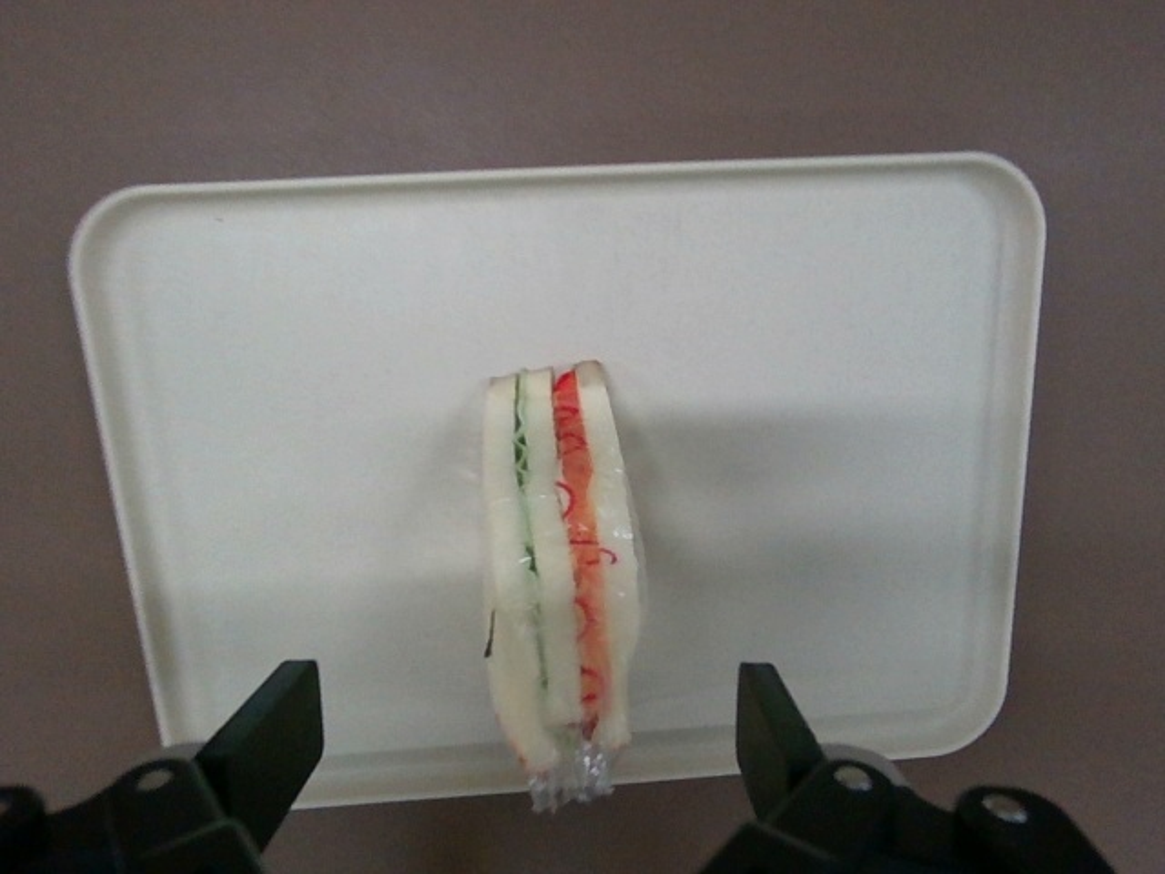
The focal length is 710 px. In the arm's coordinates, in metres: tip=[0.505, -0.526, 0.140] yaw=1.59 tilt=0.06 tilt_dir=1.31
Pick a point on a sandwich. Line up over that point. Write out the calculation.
Sandwich: at (556, 583)
Going straight down, the gripper lands at: (537, 571)
Error right in the picture ≈ 0.005 m
Error up in the picture ≈ -0.003 m
Picture right, in the arm's axes = (cos(yaw), sin(yaw)) = (cos(1.59), sin(1.59)) = (-0.019, 1.000)
Picture up, in the arm's axes = (-sin(yaw), cos(yaw)) = (-1.000, -0.019)
Move = error right × picture right + error up × picture up = 0.005 × (-0.019, 1.000) + (-0.003) × (-1.000, -0.019) = (0.003, 0.005) m
Goal = tip + move = (0.505, -0.526) + (0.003, 0.005) = (0.508, -0.521) m
Length of the move = √(0.003² + 0.005²) = 0.006 m
Lined up to begin with (within 0.02 m)? 0.006 < 0.02, so yes
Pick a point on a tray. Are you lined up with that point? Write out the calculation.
Tray: at (275, 365)
Going straight down, the gripper lands at: (537, 571)
Error right in the picture ≈ -0.104 m
Error up in the picture ≈ 0.063 m
Picture right, in the arm's axes = (cos(yaw), sin(yaw)) = (cos(1.59), sin(1.59)) = (-0.019, 1.000)
Picture up, in the arm's axes = (-sin(yaw), cos(yaw)) = (-1.000, -0.019)
Move = error right × picture right + error up × picture up = -0.104 × (-0.019, 1.000) + 0.063 × (-1.000, -0.019) = (-0.061, -0.105) m
Goal = tip + move = (0.505, -0.526) + (-0.061, -0.105) = (0.444, -0.631) m
Length of the move = √((-0.061)² + (-0.105)²) = 0.121 m
Lined up (within 0.02 m)? 0.121 ≥ 0.02, so no
